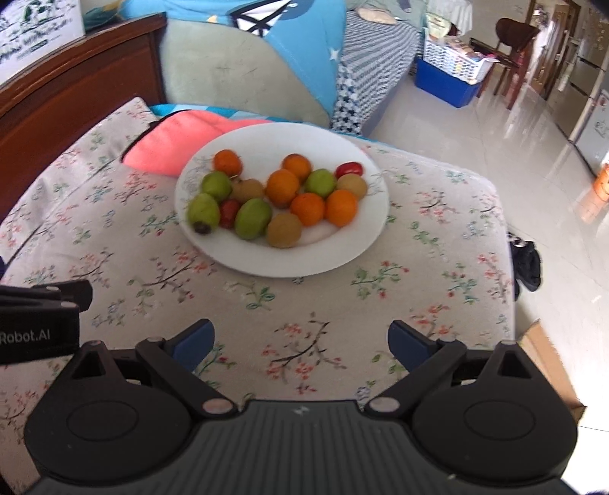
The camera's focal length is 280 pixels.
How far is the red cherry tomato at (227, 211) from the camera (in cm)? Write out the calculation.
Real size ≈ 2.6 cm
Edge pixels: (222, 227), (232, 199)
Apparent size = √((232 - 222)² + (227 - 199)²) = 30 px
Distance from the camera = focal length · real size / apparent size = 280 · 2.6 / 30 = 24.3 cm
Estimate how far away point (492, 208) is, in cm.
30.3
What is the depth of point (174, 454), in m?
0.04
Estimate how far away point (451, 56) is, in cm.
110.9
